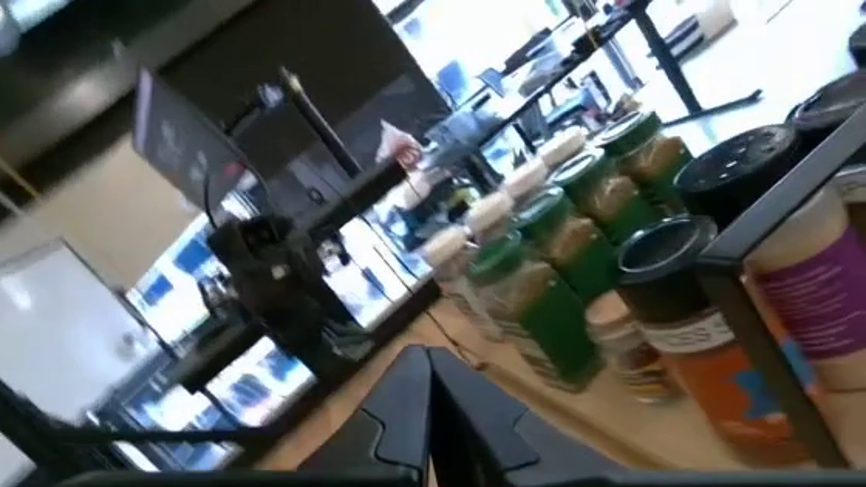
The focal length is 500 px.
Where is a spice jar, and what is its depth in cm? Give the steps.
Pixel: (603, 192)
Opposite edges: (588, 214), (626, 177)
Span in pixels = √((626 − 588)² + (214 − 177)²) = 53 px
Physical span ≈ 3.7 cm
Depth = focal length × physical span ÷ span in pixels = 500 × 3.7 ÷ 53 = 34.9 cm
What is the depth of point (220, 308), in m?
0.589
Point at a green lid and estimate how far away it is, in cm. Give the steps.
Pixel: (500, 257)
Opposite edges: (469, 273), (521, 248)
Span in pixels = √((521 − 469)² + (273 − 248)²) = 58 px
Physical span ≈ 3.5 cm
Depth = focal length × physical span ÷ span in pixels = 500 × 3.5 ÷ 58 = 30.2 cm
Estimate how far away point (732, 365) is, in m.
0.187
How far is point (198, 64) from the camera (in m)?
3.137
